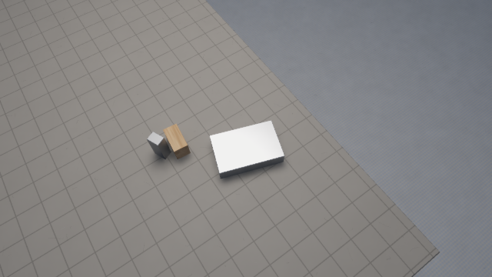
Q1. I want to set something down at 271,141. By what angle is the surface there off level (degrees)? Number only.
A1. 0

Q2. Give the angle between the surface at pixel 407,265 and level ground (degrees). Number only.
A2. 0

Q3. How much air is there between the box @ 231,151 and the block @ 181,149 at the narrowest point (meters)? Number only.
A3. 0.043

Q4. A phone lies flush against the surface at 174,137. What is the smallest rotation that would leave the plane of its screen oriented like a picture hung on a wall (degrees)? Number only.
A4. 90

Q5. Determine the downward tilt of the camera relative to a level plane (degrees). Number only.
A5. 62

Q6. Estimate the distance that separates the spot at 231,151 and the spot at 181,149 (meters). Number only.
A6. 0.093

